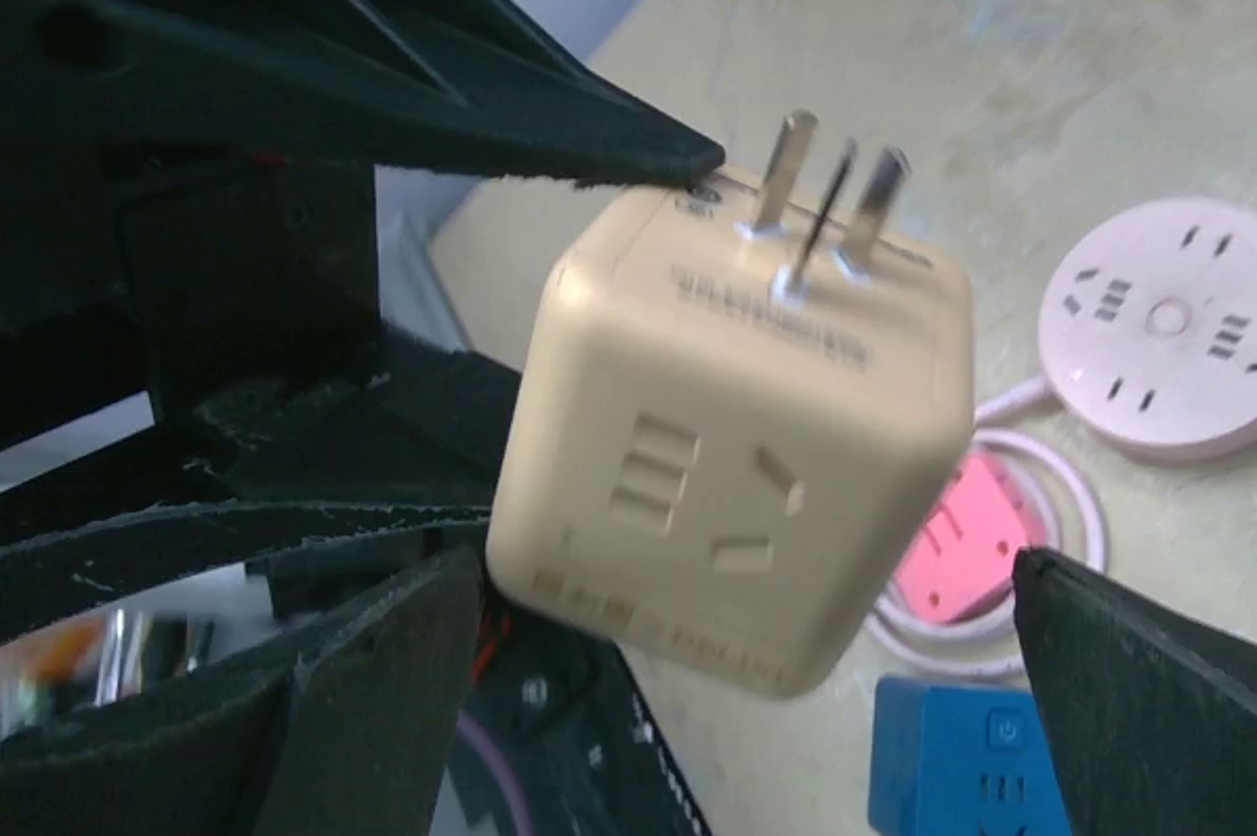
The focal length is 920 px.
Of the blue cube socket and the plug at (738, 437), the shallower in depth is the plug.
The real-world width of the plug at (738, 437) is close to 5.3 cm.
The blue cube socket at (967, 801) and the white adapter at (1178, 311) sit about 19.6 cm from each other.
